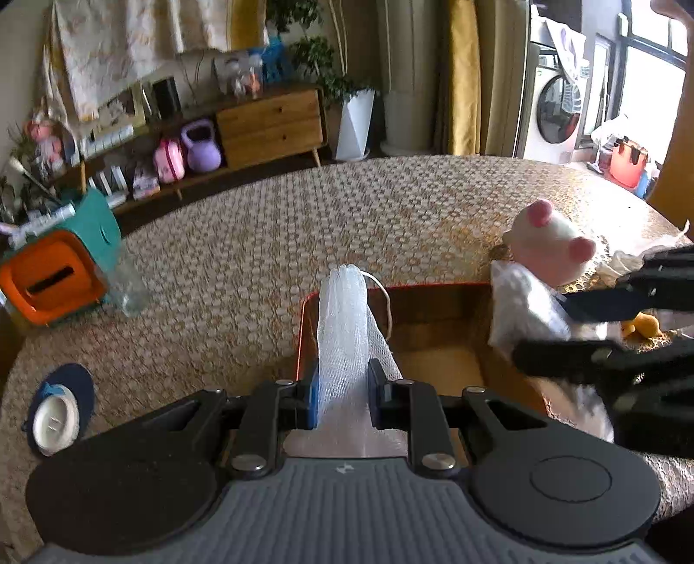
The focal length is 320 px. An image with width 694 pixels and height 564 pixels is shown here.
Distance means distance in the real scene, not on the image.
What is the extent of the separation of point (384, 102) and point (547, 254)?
5.419 ft

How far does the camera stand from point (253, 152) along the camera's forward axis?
1.466 m

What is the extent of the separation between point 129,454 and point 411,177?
0.589 metres

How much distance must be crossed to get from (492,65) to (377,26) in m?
0.647

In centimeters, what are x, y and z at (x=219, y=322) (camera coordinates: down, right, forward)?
(3.9, -14.3, 35.5)

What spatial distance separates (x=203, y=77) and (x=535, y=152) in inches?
77.74

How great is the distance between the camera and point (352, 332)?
15.3 cm

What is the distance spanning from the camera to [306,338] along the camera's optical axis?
26.8 cm

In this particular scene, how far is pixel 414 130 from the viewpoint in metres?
1.632

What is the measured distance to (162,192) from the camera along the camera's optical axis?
4.622 ft

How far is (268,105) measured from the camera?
133.4cm

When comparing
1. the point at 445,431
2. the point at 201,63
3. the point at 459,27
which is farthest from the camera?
the point at 201,63

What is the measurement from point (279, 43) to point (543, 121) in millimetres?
1575

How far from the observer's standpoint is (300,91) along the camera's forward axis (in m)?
1.345

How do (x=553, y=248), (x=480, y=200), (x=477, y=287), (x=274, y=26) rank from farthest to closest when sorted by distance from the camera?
(x=274, y=26) > (x=480, y=200) > (x=553, y=248) > (x=477, y=287)

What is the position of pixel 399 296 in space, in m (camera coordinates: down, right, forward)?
(0.007, 0.050, 0.290)

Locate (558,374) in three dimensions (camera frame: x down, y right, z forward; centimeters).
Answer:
(3.5, 8.9, 11.0)

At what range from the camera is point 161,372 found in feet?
1.011

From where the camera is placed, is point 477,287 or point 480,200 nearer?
point 477,287

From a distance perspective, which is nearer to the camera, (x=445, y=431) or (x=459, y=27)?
(x=445, y=431)

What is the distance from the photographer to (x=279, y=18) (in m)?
1.148

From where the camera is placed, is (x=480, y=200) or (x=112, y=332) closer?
(x=112, y=332)

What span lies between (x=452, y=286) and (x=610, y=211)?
0.510 metres
